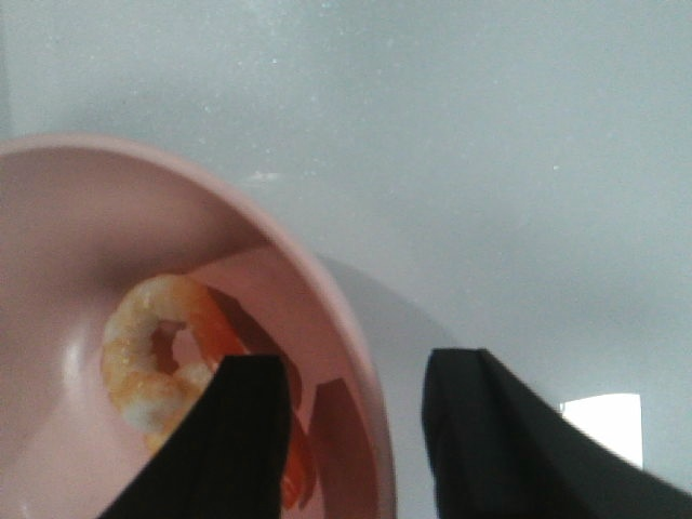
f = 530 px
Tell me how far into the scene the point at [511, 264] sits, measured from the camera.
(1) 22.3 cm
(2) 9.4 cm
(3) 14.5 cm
(3)
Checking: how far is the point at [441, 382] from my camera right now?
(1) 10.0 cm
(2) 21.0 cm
(1)
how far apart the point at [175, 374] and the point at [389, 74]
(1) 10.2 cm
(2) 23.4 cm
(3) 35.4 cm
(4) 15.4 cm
(1)
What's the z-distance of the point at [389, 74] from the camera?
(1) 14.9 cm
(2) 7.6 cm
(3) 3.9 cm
(1)
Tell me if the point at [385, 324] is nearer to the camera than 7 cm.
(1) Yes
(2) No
(2)
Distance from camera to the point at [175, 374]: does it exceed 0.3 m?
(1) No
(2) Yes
(1)
